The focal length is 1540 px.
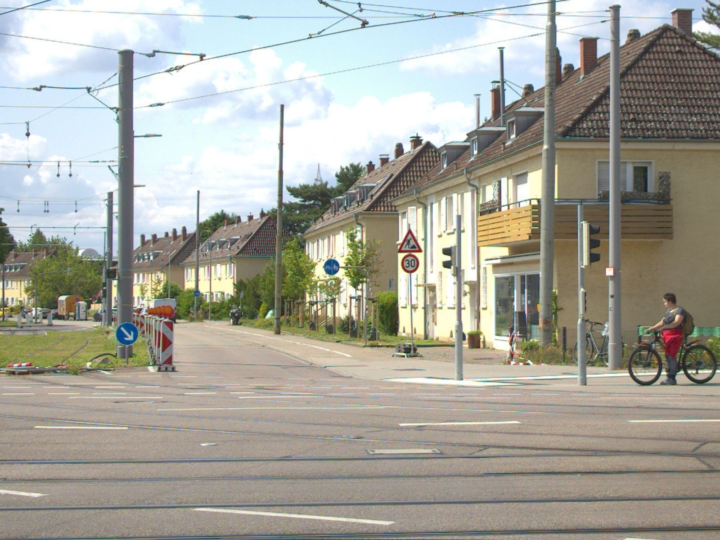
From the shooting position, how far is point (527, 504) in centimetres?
1099

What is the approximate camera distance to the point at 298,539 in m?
9.39

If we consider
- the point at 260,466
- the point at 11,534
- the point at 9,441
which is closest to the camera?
the point at 11,534

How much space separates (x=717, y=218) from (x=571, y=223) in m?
4.82

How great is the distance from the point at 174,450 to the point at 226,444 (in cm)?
73

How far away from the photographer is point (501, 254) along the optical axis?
54.0m

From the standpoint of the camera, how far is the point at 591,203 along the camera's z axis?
4399 cm

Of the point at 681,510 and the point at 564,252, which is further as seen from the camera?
the point at 564,252

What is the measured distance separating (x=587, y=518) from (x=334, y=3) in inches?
523

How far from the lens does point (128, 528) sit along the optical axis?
31.9 feet

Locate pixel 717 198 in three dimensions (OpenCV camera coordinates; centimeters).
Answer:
(1056, -210, 4554)

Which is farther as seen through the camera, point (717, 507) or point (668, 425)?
point (668, 425)

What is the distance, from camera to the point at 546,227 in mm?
43729

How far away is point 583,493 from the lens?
1138 centimetres

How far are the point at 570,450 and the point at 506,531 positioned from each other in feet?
16.7

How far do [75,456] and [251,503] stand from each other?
364 centimetres

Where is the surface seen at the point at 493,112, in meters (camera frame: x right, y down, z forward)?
(5.84, -6.84, 67.45)

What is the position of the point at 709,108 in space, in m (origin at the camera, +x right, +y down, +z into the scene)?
(10.52, -4.84, 46.40)

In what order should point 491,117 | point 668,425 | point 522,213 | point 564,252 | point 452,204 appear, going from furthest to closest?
point 491,117 > point 452,204 > point 522,213 > point 564,252 > point 668,425

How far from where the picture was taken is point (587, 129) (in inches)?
1781

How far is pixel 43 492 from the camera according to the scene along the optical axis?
11498 mm

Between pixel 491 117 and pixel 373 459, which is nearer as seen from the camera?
pixel 373 459

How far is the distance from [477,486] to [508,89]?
56.5m
